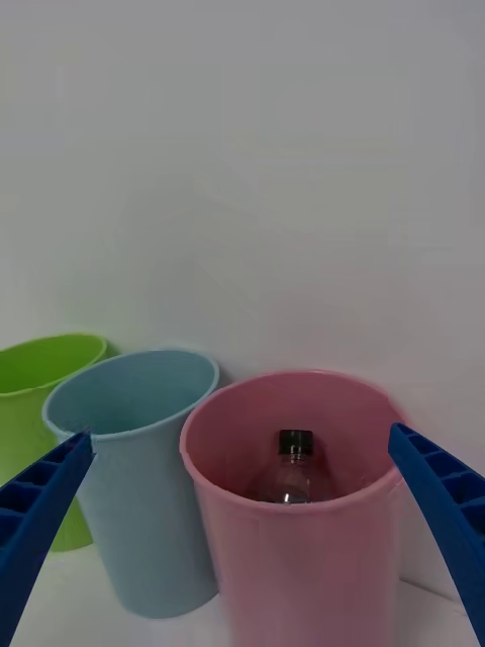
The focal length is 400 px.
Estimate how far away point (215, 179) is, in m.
0.353
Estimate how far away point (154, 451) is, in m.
0.318
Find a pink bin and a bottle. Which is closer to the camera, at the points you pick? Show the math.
Pink bin: pixel (292, 576), depth ≈ 24.6 cm
Bottle: pixel (295, 473), depth ≈ 36.0 cm
Comparison: 24.6 < 36.0
Answer: pink bin
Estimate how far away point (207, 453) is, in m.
0.331
